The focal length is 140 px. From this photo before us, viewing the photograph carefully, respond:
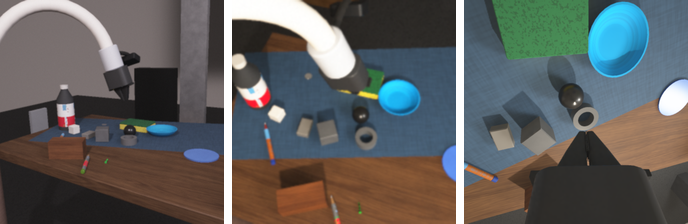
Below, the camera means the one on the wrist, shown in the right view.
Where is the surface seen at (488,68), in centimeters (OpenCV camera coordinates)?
(-12.5, -6.3, 20.6)

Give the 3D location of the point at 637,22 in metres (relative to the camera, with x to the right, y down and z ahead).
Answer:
(0.094, -0.138, 0.222)

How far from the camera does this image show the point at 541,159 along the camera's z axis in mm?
314

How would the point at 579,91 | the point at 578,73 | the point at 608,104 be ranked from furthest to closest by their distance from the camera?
1. the point at 608,104
2. the point at 578,73
3. the point at 579,91

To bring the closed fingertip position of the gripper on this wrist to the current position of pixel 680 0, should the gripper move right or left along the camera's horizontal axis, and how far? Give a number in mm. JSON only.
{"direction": "right", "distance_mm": 163}

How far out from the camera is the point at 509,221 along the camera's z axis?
5.763 feet

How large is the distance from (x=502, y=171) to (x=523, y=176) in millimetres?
49

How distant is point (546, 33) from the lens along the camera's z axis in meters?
0.183

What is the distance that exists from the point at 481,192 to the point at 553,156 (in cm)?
17.0

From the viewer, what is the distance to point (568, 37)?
0.634 feet

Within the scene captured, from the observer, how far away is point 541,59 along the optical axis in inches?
8.67

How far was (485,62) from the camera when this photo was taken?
0.662ft

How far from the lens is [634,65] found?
24.6cm

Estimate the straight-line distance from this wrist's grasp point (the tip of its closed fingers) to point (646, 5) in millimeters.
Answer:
229

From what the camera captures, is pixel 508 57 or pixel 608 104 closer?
pixel 508 57

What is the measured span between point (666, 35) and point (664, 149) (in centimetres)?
31.8

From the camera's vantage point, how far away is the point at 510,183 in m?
0.321

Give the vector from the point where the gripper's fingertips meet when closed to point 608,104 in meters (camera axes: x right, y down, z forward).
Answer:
(0.055, -0.041, 0.145)

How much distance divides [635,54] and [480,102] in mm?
264

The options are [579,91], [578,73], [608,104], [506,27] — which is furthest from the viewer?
[608,104]

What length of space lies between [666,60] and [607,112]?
15.3cm

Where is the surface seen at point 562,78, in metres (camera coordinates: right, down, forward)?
(-0.023, -0.056, 0.243)

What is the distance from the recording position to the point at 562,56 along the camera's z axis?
0.227 meters

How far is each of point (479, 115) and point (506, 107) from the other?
44mm

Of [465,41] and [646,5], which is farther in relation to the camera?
[646,5]
